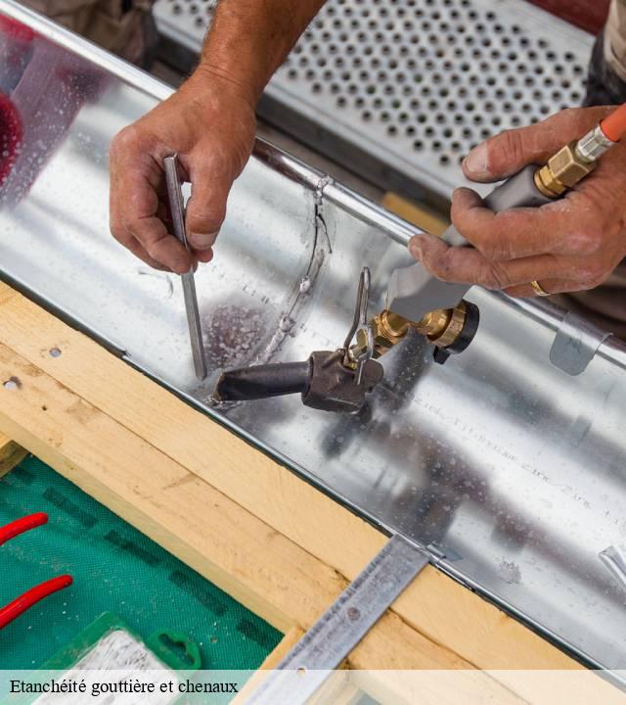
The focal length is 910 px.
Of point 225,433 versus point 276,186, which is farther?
point 276,186

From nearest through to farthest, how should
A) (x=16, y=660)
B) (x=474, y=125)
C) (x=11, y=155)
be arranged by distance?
(x=16, y=660), (x=11, y=155), (x=474, y=125)

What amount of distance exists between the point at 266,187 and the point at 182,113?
0.20m

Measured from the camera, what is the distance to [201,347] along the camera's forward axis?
43.0 inches

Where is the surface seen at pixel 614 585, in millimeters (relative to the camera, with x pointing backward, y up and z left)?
(-1003, -256, -333)

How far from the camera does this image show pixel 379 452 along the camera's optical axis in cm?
108

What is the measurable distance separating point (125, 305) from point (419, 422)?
16.0 inches

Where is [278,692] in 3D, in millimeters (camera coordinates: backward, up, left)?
(-706, -264, 27)

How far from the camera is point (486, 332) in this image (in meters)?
1.09

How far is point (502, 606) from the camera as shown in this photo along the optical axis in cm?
89

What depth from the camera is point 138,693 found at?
0.78 m

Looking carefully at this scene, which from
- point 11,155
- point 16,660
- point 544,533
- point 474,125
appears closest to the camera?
point 16,660

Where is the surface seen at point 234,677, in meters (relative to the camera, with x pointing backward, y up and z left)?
(-0.83, -0.30, 0.07)

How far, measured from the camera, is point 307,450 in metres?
1.08

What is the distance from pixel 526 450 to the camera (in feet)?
3.55

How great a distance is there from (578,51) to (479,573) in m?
1.06

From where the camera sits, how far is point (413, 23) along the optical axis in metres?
1.66

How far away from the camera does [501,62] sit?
162cm

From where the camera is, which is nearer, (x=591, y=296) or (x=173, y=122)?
(x=173, y=122)

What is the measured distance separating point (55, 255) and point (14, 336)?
1.03 feet

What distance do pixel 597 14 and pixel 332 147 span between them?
554 mm

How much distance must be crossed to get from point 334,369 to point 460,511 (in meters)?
0.23
